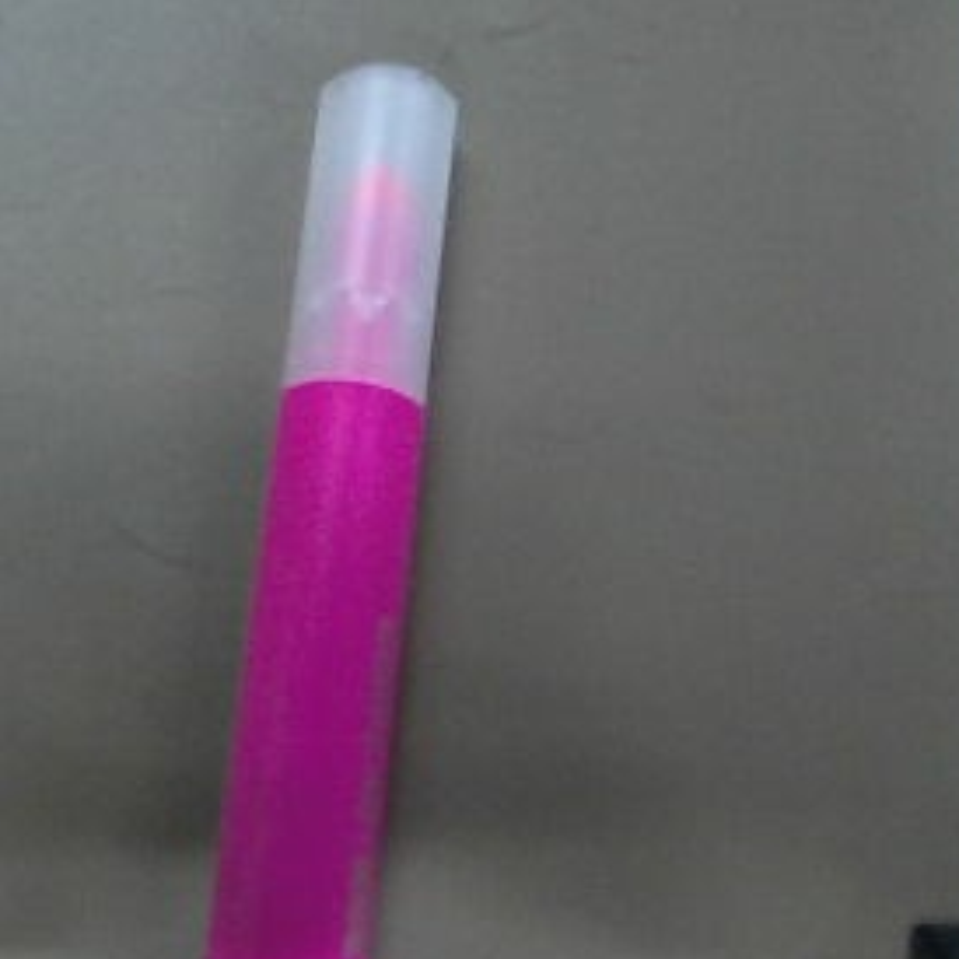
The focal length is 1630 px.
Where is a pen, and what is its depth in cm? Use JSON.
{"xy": [313, 754], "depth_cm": 15.9}
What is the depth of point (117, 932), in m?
0.166
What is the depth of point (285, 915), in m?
0.156
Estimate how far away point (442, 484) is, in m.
0.176
